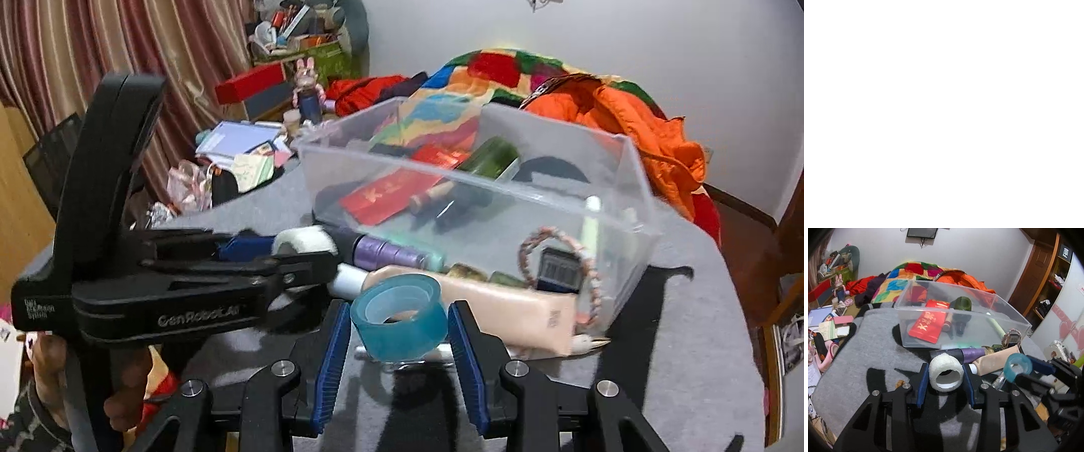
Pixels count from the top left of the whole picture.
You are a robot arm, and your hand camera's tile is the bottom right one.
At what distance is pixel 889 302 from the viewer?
26.6 cm

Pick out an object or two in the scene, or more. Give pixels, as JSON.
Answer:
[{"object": "clear plastic bin", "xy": [963, 311]}]

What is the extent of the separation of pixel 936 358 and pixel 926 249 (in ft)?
5.673

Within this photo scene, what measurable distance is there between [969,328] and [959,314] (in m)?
0.034

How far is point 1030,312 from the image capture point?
3.664ft

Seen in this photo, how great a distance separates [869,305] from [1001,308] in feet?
1.211

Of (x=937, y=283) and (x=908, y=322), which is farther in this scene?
(x=937, y=283)

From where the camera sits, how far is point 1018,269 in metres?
1.559

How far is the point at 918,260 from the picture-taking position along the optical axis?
1.260 meters

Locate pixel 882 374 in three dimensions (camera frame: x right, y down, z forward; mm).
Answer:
(-86, 47, 118)

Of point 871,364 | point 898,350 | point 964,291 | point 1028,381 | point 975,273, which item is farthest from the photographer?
point 975,273

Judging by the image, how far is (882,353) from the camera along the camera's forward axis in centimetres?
14.3

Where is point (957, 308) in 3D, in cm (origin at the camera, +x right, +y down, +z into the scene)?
(2.6, -6.9, 23.4)

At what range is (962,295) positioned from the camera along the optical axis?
0.900ft

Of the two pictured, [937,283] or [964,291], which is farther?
[964,291]

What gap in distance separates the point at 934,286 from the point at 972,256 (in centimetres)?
173.4

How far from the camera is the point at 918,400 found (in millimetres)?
66

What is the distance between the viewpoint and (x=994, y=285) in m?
1.867
